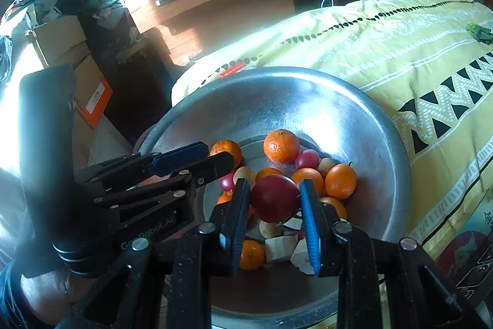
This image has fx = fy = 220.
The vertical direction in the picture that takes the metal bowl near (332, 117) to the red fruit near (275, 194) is down.
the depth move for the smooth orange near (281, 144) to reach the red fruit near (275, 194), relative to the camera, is closer
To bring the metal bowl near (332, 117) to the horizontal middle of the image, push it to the left.
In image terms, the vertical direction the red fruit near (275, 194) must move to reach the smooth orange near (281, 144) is up.
